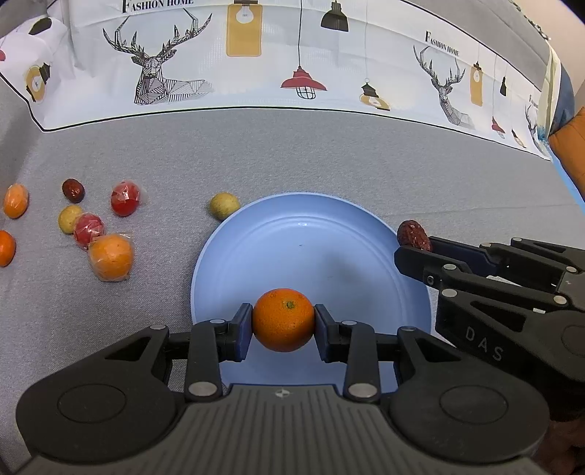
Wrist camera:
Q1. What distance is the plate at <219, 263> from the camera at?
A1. Approx. 211 mm.

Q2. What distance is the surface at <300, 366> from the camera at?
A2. Approx. 189 mm.

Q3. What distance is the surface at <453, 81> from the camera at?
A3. Approx. 484 mm.

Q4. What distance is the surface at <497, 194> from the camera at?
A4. Approx. 379 mm.

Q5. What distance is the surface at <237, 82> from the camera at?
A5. Approx. 373 mm.

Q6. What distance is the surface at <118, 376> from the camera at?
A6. Approx. 57 mm.

